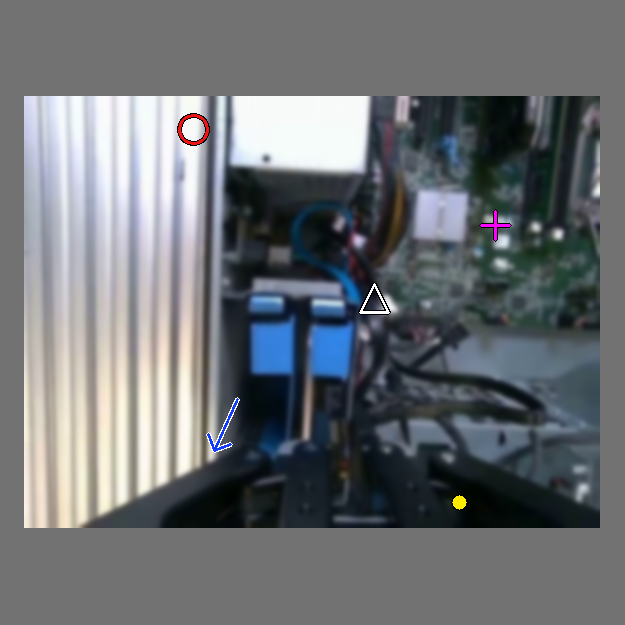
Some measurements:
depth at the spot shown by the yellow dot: 101 mm
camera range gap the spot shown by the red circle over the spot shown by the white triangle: 71 mm
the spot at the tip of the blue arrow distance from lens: 175 mm
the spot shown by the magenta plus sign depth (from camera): 308 mm
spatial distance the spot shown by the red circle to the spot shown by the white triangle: 225 mm
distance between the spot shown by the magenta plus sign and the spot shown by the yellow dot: 273 mm
